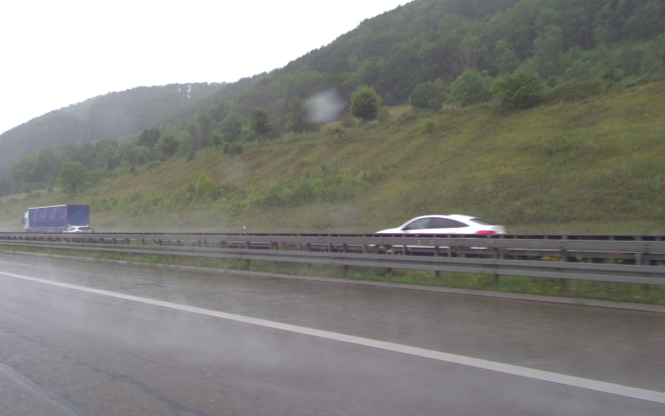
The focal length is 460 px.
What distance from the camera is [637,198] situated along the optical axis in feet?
95.8

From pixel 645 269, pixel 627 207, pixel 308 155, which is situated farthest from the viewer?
pixel 308 155

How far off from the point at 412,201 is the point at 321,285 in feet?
93.4

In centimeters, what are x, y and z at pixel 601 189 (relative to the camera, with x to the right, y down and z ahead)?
(1729, -114, 3121)

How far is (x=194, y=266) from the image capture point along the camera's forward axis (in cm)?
1634

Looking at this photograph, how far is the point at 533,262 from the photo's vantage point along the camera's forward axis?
934 centimetres

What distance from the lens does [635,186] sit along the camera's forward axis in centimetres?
3031

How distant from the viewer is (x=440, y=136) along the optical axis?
55928 mm

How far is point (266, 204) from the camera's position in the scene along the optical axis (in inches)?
2014

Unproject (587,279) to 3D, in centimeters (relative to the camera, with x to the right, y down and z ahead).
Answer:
(465, 128, 879)

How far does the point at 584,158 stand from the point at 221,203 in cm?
4227

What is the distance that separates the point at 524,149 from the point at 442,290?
3649 cm

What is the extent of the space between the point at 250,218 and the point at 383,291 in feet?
133

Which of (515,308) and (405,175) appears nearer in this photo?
(515,308)

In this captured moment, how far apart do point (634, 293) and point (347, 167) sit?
50040mm

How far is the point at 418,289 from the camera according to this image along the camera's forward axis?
1068cm

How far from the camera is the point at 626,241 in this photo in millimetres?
10176

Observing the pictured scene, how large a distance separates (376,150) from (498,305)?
50.7 metres

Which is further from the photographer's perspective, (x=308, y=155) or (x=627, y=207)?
(x=308, y=155)

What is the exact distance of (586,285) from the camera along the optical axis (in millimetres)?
9415

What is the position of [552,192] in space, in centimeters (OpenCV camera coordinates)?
(1522, -100, 3346)

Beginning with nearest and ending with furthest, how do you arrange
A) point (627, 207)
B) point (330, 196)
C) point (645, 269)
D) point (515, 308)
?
1. point (645, 269)
2. point (515, 308)
3. point (627, 207)
4. point (330, 196)

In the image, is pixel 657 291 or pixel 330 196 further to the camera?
pixel 330 196
